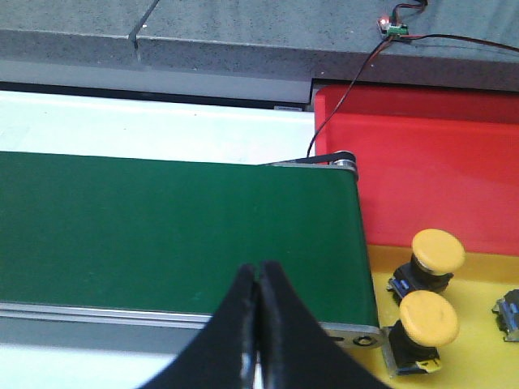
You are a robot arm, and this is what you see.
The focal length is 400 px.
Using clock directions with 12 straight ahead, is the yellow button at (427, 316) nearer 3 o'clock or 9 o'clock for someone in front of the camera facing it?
9 o'clock
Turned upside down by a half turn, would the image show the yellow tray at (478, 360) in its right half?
no
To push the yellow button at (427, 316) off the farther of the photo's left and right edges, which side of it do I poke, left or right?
right
